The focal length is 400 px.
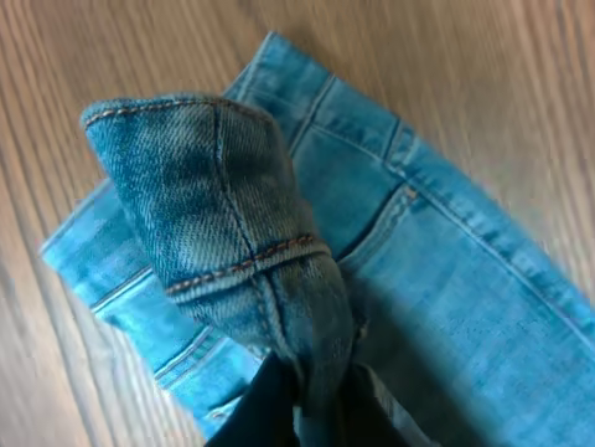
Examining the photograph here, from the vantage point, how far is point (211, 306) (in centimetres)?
8.7

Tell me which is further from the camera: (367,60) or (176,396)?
(176,396)

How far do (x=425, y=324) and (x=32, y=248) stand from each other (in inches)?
9.88

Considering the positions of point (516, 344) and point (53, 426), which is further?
point (53, 426)

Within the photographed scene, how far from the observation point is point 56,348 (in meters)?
0.27

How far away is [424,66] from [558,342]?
0.17 m

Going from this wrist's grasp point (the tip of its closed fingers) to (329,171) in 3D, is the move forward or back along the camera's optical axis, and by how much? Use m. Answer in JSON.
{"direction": "forward", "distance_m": 0.129}

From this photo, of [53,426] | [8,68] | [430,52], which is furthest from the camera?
[53,426]

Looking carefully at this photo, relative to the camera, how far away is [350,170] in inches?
8.77

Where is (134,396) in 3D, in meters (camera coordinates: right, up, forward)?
(-0.107, -0.114, 0.269)

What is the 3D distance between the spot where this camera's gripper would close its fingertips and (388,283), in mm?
143

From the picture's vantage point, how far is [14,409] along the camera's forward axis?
0.28m

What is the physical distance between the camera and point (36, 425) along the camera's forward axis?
283 millimetres

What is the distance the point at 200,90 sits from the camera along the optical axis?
234mm

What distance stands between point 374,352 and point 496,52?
179 mm

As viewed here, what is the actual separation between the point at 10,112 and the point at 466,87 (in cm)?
27.1

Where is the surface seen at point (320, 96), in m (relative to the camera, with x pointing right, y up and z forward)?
(0.013, 0.069, 0.219)

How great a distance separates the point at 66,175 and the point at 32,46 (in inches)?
3.07

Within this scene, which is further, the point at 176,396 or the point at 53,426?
the point at 53,426

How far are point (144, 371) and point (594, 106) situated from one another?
307mm

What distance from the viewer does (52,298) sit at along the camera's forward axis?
0.27 metres

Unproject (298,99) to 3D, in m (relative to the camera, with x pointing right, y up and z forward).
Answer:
(0.001, 0.067, 0.220)

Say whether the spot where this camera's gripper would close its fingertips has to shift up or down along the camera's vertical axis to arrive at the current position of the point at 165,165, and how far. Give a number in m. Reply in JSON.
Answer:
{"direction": "up", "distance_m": 0.047}

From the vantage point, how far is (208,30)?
22.8 cm

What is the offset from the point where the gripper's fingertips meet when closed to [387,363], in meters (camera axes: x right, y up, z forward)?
(0.051, -0.049, 0.143)

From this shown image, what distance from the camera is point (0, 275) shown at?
0.27m

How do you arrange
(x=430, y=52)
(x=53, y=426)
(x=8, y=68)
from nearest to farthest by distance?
(x=430, y=52), (x=8, y=68), (x=53, y=426)
